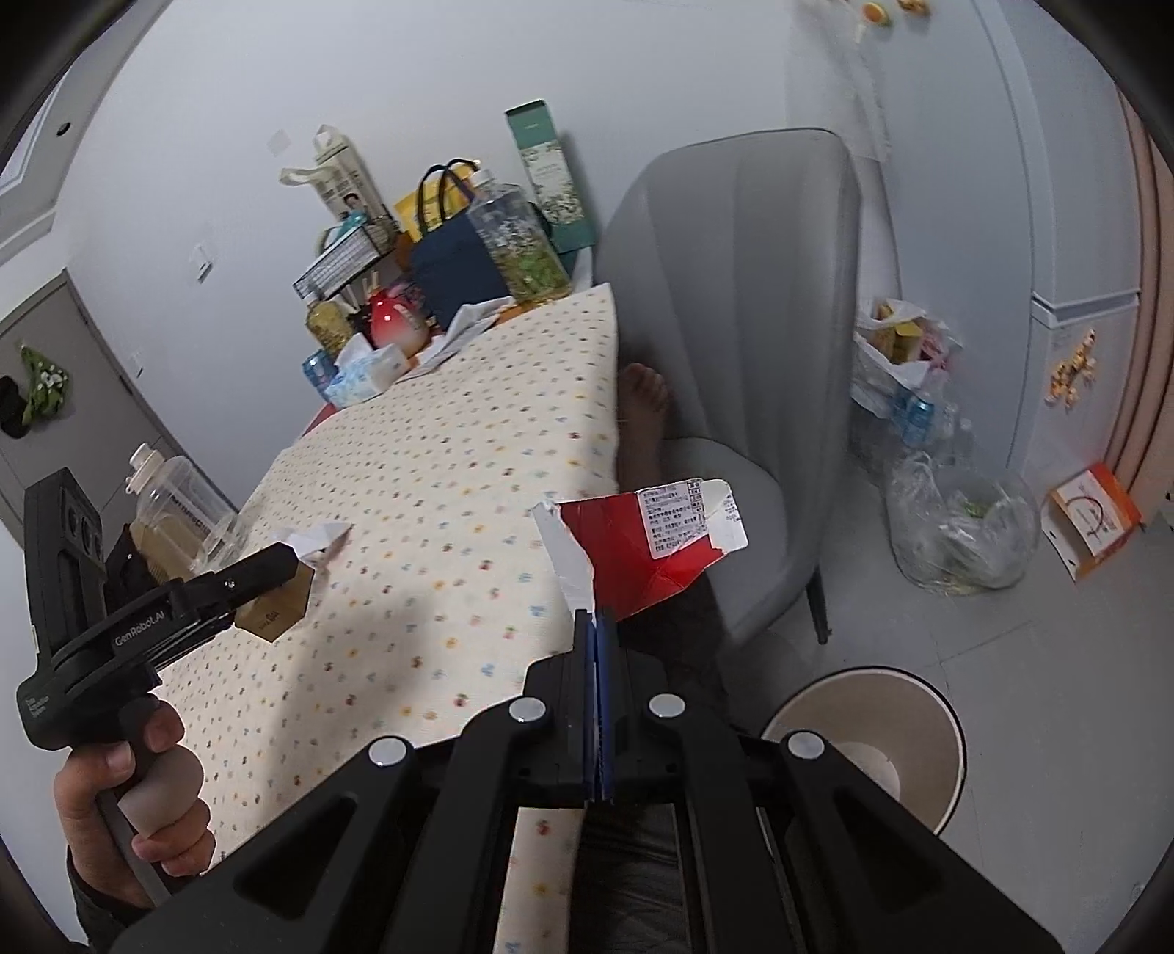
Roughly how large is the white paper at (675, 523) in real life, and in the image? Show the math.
True size ≈ 2.4 cm
Endpoints: (668, 484), (681, 549)
Apparent size = √((681 − 668)² + (549 − 484)²) = 66 px
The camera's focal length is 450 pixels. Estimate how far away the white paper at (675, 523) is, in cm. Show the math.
Depth = focal length × true size ÷ apparent size = 450 × 2.4 ÷ 66 = 16.4 cm
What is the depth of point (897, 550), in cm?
80.7
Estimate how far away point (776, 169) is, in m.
0.35
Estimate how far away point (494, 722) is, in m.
0.07
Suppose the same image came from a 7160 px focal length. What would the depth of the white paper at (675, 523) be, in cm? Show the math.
Depth = focal length × true size ÷ apparent size = 7160 × 2.4 ÷ 66 = 260.4 cm
